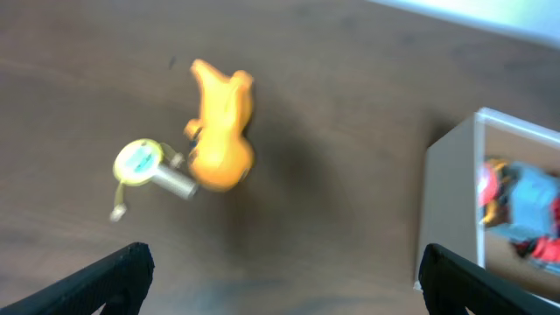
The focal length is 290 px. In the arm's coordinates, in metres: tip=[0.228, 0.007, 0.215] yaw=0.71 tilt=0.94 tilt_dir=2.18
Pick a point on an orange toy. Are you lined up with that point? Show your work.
Orange toy: at (222, 156)
Going straight down, the gripper lands at: (247, 289)
Error right in the image ≈ -0.036 m
Error up in the image ≈ 0.119 m
Image right, in the arm's axes = (cos(yaw), sin(yaw)) = (cos(0.71), sin(0.71)) = (0.758, 0.652)
Image up, in the arm's axes = (-sin(yaw), cos(yaw)) = (-0.652, 0.758)
Move = error right × image right + error up × image up = -0.036 × (0.758, 0.652) + 0.119 × (-0.652, 0.758) = (-0.105, 0.067) m
New position = tip + move = (0.228, 0.007) + (-0.105, 0.067) = (0.123, 0.074) m
Length of the move = √((-0.105)² + 0.067²) = 0.125 m
Lined up (within 0.02 m)? 0.125 ≥ 0.02, so no
